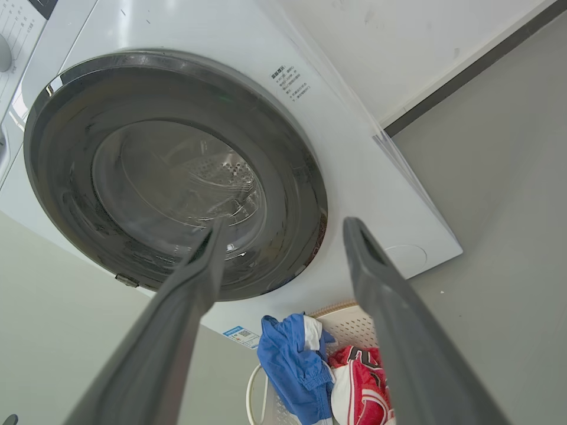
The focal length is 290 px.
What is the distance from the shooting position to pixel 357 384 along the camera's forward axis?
48.7 cm

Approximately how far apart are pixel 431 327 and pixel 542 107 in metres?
0.896

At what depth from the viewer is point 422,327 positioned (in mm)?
68

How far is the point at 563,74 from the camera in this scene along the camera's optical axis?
0.689 m

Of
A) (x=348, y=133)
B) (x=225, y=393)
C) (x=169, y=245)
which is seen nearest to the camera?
(x=348, y=133)

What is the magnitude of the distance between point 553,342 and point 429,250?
0.749ft

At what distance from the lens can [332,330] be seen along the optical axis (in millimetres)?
608

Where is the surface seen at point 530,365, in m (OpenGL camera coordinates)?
(0.374, -0.233, -0.429)

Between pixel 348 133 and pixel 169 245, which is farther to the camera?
pixel 169 245

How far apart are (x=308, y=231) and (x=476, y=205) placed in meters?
0.442

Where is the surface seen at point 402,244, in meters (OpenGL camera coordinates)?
(0.230, -0.063, -0.567)

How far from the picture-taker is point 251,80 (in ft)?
1.250

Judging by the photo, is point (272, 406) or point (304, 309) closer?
point (272, 406)

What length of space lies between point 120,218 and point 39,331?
999mm

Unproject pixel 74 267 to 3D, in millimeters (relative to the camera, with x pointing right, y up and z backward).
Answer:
(-867, -226, -1175)

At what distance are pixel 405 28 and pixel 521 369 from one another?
2.922 ft

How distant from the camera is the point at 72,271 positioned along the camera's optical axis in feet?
3.856

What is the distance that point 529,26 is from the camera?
831 millimetres

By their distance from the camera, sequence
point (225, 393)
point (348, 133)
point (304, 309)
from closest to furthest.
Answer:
point (348, 133) → point (304, 309) → point (225, 393)

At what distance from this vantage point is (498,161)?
687mm

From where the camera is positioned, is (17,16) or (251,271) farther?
(251,271)

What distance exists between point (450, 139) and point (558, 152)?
11.22 inches

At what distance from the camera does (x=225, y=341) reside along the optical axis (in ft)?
3.403
